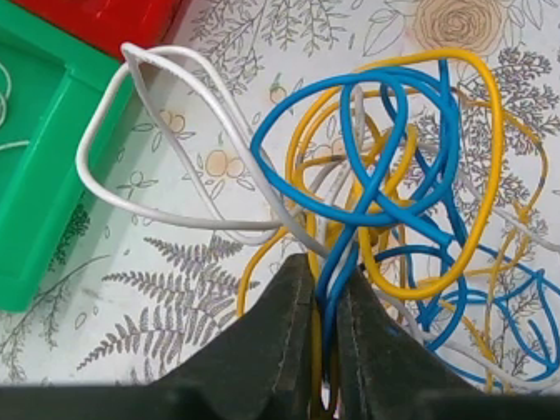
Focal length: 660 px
Question: Tell me the distance from the camera to point column 524, row 282. Answer in meters. A rough figure will do.
Answer: 0.27m

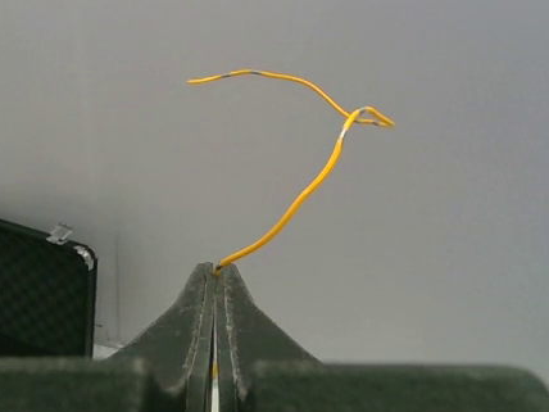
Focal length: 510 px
Question: Tell me the distance from the camera to point column 275, row 220. Answer in meters. A rough figure will do.
Answer: 0.69m

